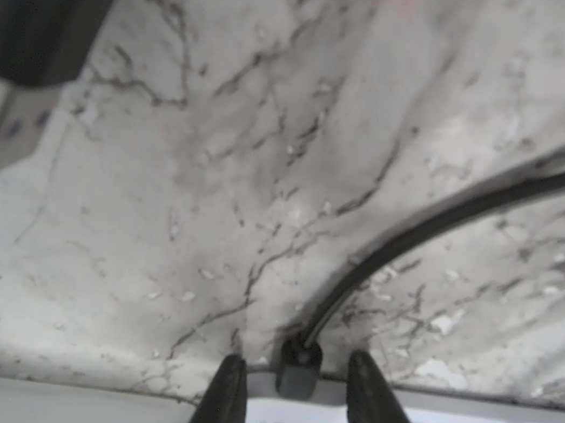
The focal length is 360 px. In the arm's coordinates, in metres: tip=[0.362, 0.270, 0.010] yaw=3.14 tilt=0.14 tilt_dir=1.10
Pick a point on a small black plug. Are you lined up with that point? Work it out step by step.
Small black plug: pixel (297, 374)
Going straight down, the gripper lands at: (289, 378)
Gap right in the picture ~ 0.002 m
Gap up in the picture ~ 0.005 m
Picture right, in the arm's axes = (cos(yaw), sin(yaw)) = (cos(3.14), sin(3.14)) = (-1.000, 0.002)
Picture up, in the arm's axes = (-sin(yaw), cos(yaw)) = (-0.002, -1.000)
Move = gap right * picture right + gap up * picture up = 0.002 * (-1.000, 0.002) + 0.005 * (-0.002, -1.000) = (-0.002, -0.005) m
Goal = tip + move = (0.362, 0.270) + (-0.002, -0.005) = (0.360, 0.265) m
Distance to move = sqrt((-0.002)**2 + (-0.005)**2) = 0.005 m
Lined up (within 0.02 m)? 0.005 < 0.02, so yes
